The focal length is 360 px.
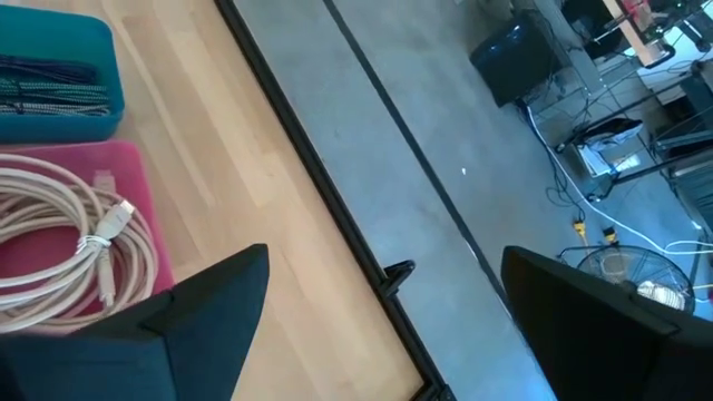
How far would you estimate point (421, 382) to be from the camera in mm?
535

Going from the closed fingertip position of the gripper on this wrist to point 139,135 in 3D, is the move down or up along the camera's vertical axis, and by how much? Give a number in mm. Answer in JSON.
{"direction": "up", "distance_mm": 97}

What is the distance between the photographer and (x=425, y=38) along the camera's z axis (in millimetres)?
2473

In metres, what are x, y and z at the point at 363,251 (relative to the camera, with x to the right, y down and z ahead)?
(0.013, 0.080, 0.548)

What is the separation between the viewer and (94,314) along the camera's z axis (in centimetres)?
31.2

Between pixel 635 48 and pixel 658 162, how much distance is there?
1.587 meters

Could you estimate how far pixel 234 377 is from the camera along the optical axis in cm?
8.4

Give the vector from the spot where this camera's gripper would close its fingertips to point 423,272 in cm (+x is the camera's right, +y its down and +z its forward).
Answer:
(32.0, 33.6, 162.5)

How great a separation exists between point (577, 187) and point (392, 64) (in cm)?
184.3

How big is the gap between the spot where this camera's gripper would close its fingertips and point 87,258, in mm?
323

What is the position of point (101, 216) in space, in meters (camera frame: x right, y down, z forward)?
(-0.236, 0.017, 0.334)

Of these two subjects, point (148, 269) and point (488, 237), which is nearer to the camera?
point (148, 269)

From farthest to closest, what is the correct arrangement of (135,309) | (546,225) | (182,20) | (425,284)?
(546,225), (425,284), (182,20), (135,309)

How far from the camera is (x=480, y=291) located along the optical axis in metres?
1.899

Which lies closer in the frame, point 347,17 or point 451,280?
point 451,280

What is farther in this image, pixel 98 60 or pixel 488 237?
pixel 488 237

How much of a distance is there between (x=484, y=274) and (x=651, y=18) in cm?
200.1

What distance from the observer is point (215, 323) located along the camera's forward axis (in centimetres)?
7.4

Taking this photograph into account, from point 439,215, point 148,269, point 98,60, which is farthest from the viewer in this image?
point 439,215

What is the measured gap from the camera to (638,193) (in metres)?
3.472

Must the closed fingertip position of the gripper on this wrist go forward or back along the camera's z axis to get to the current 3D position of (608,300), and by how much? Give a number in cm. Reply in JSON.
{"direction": "back", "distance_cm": 3.8}

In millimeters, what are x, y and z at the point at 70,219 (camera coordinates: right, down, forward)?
(-268, 20, 338)

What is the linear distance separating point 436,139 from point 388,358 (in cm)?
178.0

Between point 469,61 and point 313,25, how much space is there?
1.312m

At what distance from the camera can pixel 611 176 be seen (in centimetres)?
299.0

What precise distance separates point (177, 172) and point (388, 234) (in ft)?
4.323

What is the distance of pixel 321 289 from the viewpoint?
0.503 meters
